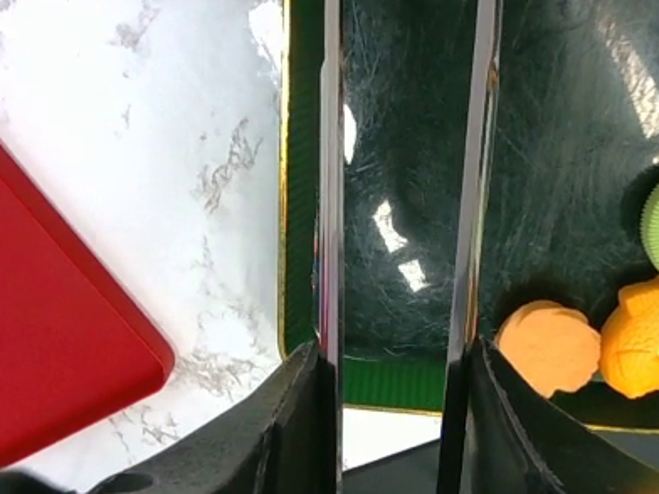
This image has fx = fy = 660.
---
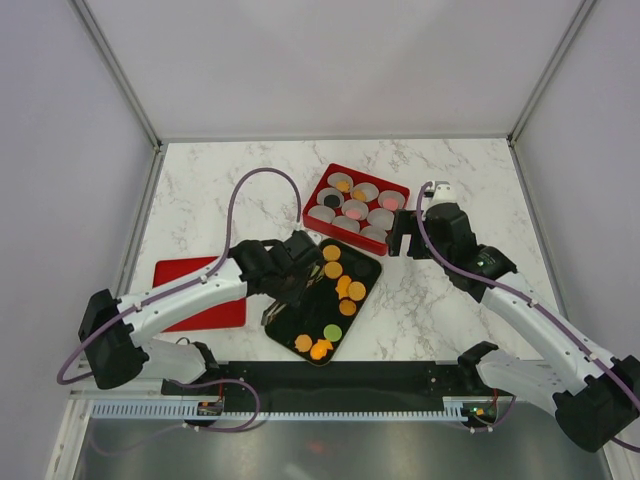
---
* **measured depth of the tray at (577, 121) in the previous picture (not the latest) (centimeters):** 23
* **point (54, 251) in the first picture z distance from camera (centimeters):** 27
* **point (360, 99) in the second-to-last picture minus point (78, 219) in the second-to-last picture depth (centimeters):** -4
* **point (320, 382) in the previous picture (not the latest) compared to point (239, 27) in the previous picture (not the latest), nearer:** point (320, 382) in the previous picture (not the latest)
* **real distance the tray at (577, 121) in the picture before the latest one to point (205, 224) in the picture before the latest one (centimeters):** 14
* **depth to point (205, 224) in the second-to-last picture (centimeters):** 26
